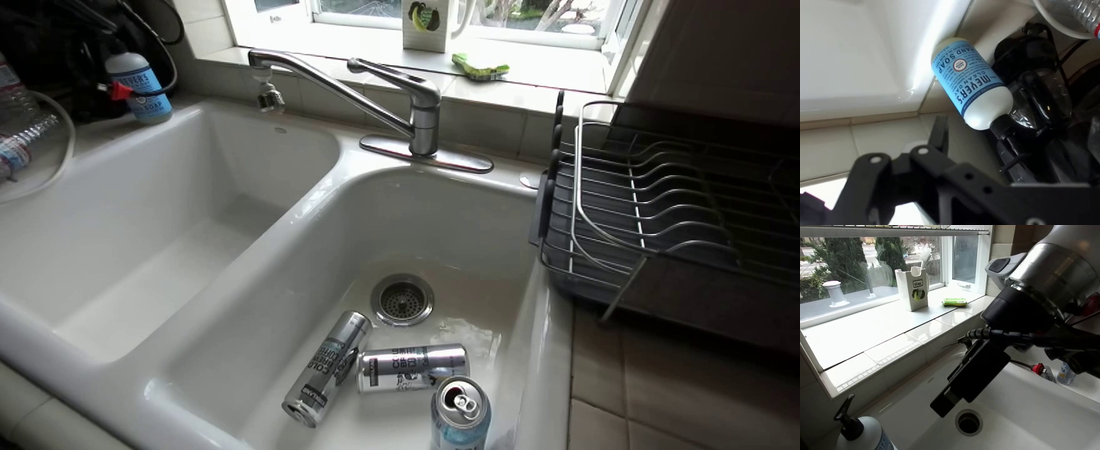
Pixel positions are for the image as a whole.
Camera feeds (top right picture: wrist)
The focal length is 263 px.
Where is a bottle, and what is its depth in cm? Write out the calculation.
Location: (969, 81)
Edge pixels: (949, 97), (990, 66)
Size in the image = √((990 − 949)² + (97 − 66)²) = 51 px
Real size ≈ 6.4 cm
Depth = focal length × real size ÷ size in the image = 263 × 6.4 ÷ 51 = 33.0 cm
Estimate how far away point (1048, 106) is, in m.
0.347
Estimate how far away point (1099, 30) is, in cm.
32.4
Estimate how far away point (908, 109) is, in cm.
43.7
